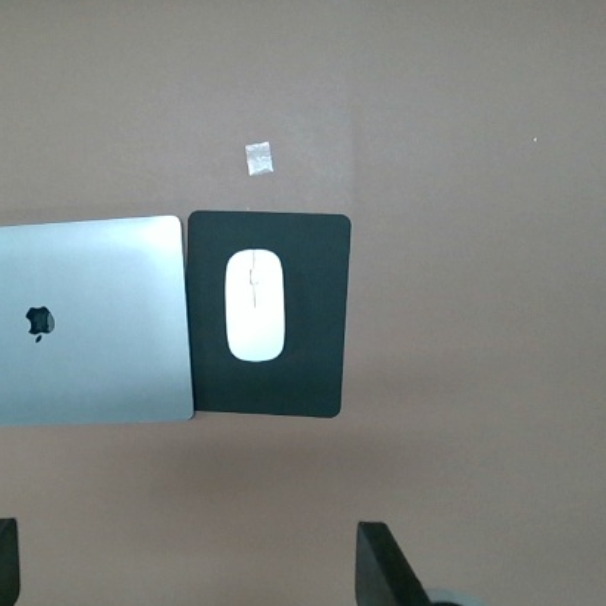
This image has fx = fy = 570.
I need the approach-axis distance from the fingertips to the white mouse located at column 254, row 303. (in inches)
Around 17 inches forward.
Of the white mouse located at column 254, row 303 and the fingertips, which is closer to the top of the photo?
The white mouse located at column 254, row 303 is nearer the top of the photo than the fingertips.
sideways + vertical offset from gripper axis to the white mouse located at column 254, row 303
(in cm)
Move the gripper 4 centimetres to the right and 4 centimetres up.
